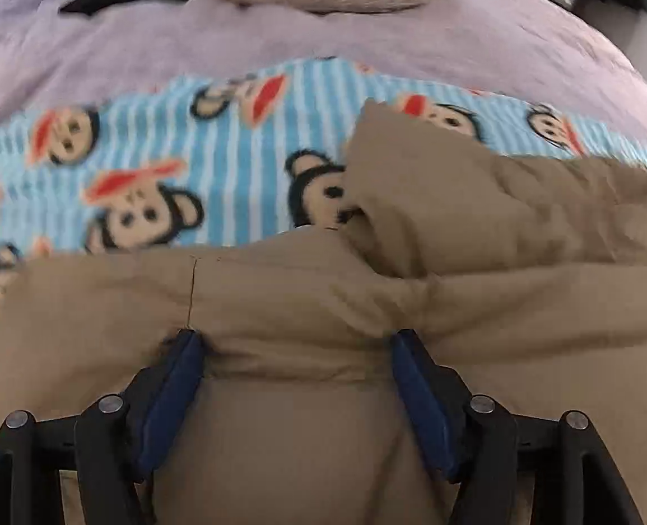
Is the bed seen at [461, 32] nearer the camera than the spot at [282, 68], or is it the reverse? Reply in plain English.
The spot at [282, 68] is nearer the lens.
How far is the bed seen at [461, 32] located from the monkey-print blanket seen at [204, 127] (cm)? Roughly is fine. Reply in plain English.
Roughly 36cm.
What's the depth to the monkey-print blanket seen at [204, 127] (cm)? Roughly is fine. Reply in plain English.
Somewhere near 21cm.
The spot at [282, 68] is how far from the spot at [36, 429] (cm)? Roughly is fine. Reply in plain English.
That's roughly 28cm.
How far into the scene is the spot at [218, 165], counting from the camera (cm)? Roughly is fine. Reply in plain English.
The depth is 20cm.
